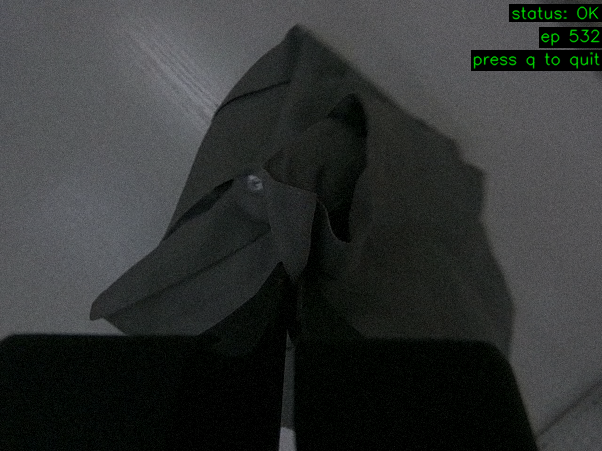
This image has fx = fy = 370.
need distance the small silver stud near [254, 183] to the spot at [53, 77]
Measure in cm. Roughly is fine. 21cm
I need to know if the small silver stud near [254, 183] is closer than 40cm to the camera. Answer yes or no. yes
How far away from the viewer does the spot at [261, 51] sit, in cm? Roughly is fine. 31cm
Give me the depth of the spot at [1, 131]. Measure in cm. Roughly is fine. 31cm
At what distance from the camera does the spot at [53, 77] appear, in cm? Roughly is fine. 31cm
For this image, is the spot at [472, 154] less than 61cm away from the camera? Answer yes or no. yes
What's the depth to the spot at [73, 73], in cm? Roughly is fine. 31cm
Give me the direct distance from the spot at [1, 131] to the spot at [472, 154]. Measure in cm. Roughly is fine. 41cm
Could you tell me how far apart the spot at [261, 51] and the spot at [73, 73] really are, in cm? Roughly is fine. 16cm
